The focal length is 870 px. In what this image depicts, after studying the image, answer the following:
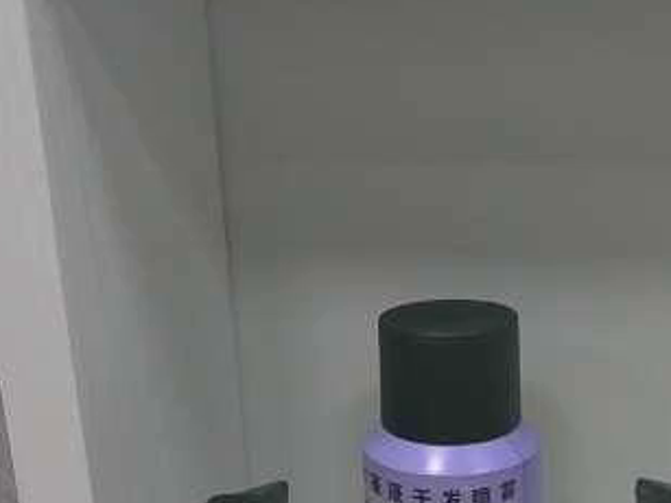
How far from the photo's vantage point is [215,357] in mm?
263

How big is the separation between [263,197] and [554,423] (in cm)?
11.4

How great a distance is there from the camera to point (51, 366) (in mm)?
189

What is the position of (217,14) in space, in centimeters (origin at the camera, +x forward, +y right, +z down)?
(26.1, -3.4, -6.9)

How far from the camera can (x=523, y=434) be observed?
0.682 feet

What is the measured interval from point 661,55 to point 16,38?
0.541 ft

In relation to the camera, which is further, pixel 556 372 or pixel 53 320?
pixel 556 372

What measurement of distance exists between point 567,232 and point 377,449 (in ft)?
0.301

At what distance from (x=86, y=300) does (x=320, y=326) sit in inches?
3.62

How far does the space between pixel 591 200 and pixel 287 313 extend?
0.327 ft

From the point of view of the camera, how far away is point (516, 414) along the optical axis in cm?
21.0

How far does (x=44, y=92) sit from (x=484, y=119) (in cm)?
12.2

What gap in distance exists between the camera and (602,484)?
0.260 m

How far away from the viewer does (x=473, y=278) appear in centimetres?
26.0

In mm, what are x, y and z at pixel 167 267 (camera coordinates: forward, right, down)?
(236, -44, 5)

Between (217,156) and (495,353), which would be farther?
(217,156)

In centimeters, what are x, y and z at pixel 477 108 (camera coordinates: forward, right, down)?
(25.1, 4.2, -4.1)

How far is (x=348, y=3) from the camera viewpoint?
9.97 inches

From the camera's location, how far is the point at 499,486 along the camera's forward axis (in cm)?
19.6

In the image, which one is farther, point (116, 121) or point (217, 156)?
point (217, 156)

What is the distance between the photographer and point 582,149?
0.807 ft
